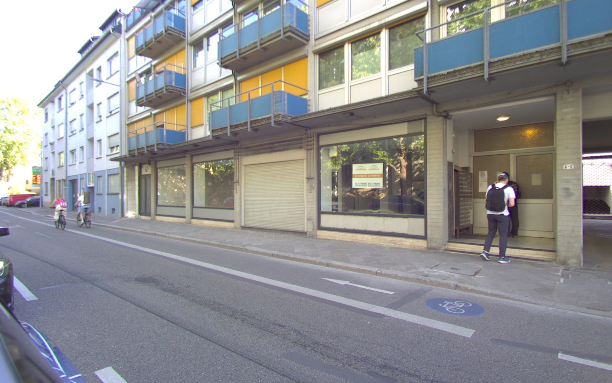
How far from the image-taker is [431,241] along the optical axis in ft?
26.0

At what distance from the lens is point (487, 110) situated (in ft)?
25.0

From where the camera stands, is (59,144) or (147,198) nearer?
(147,198)

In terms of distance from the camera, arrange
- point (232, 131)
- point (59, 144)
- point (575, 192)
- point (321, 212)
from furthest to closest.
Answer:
1. point (59, 144)
2. point (232, 131)
3. point (321, 212)
4. point (575, 192)

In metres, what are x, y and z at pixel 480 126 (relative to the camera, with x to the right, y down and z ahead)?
(5.31, -1.83, 9.39)

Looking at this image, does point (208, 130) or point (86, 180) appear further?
point (86, 180)

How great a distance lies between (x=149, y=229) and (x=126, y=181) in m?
8.28

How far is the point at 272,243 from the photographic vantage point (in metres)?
9.57

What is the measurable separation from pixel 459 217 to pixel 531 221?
2.15 metres

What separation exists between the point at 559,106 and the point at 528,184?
9.54ft

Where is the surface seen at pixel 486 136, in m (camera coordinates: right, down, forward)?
(5.45, -1.54, 9.35)

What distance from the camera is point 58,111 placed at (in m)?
34.1

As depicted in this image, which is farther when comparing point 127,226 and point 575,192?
point 127,226

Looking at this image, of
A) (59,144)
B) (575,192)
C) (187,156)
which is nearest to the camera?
(575,192)

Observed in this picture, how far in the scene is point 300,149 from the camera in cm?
1092

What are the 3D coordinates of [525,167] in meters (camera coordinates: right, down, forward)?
(6.16, -0.61, 8.73)

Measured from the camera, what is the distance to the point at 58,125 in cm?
3372

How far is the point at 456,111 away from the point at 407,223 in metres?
2.99

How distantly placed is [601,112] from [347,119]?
18.2 feet

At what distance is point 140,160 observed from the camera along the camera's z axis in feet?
64.0

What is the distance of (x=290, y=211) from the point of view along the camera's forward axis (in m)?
11.3

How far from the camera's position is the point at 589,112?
21.0ft

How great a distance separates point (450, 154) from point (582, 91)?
2.69m
